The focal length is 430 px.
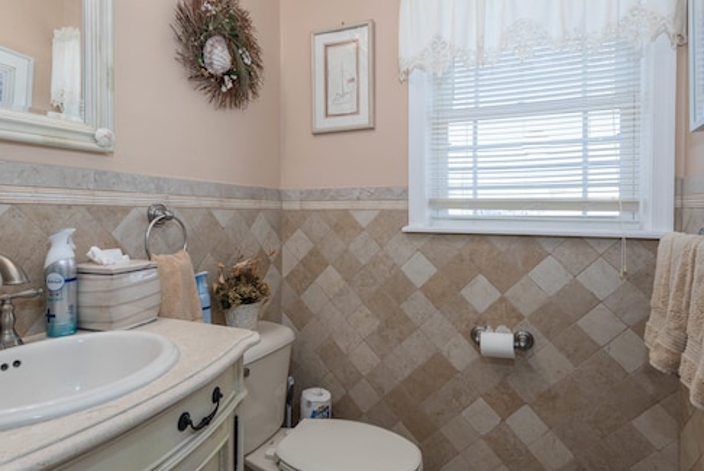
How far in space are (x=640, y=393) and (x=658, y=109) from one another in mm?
1001

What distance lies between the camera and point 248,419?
58.0 inches

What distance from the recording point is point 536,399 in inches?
64.8

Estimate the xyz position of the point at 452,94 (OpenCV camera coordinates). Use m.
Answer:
(0.42, -0.59, 1.79)

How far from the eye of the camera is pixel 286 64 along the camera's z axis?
6.79 ft

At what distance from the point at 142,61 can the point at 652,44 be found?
173 cm

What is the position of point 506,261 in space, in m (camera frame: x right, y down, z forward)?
(0.61, 0.10, 1.68)

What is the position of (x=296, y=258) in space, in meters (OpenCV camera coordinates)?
(-0.27, 0.11, 2.04)

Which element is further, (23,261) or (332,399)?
(332,399)

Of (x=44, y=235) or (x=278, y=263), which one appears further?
(x=278, y=263)

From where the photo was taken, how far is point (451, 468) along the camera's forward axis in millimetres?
1769

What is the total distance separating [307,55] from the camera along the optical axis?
2025 millimetres

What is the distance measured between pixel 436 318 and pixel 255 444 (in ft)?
2.79

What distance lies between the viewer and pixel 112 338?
1028 millimetres

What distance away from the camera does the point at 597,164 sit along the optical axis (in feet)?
5.25

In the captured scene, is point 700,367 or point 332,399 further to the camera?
point 332,399

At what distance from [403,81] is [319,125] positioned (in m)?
0.43

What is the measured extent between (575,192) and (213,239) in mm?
1401

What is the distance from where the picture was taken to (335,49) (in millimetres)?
1944

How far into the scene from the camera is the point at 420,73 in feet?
5.90

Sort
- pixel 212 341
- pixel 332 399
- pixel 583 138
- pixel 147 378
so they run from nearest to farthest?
pixel 147 378
pixel 212 341
pixel 583 138
pixel 332 399

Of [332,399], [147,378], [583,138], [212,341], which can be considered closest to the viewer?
[147,378]

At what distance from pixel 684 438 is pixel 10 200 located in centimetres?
213
